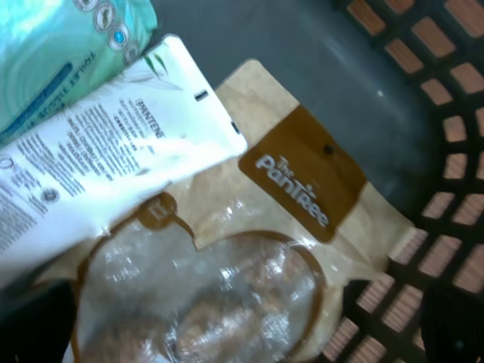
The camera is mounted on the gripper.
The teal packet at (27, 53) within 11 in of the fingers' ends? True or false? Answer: True.
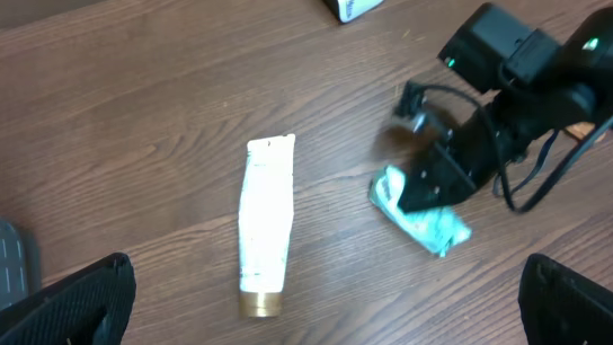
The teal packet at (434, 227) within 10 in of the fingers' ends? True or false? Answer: False.
